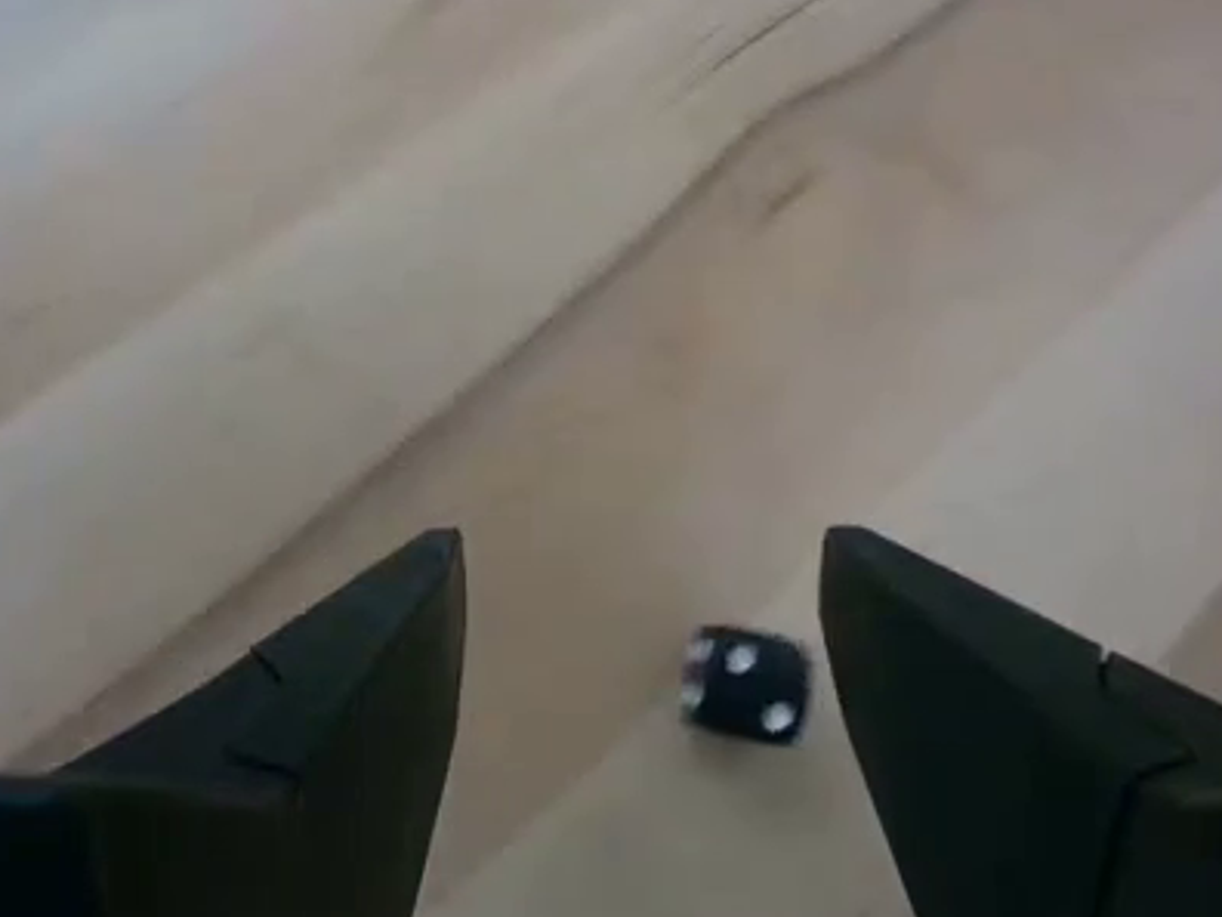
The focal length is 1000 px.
### The small black die seen at column 748, row 671 width? Tell me briefly.
It measures about 1.5 centimetres.

### If I'm looking through this camera, how far away is the small black die seen at column 748, row 671? Tell me briefly.
I'd estimate 12.7 centimetres.

